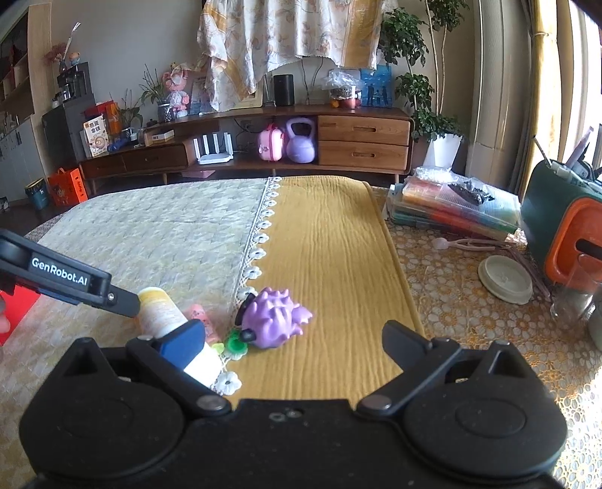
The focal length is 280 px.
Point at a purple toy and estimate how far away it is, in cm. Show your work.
Pixel: (268, 318)
Endpoints: (240, 332), (295, 303)
Span in the image = √((295 - 240)² + (332 - 303)²) = 62 px
Real span ≈ 5.1 cm
Depth = focal length × real span / span in the image = 280 × 5.1 / 62 = 23.0 cm
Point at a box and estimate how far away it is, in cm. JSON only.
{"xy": [97, 136], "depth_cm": 173.6}
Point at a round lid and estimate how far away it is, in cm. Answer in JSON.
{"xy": [502, 275], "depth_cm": 28.2}
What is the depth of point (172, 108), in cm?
162.7
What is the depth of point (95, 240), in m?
0.41
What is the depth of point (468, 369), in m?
0.07
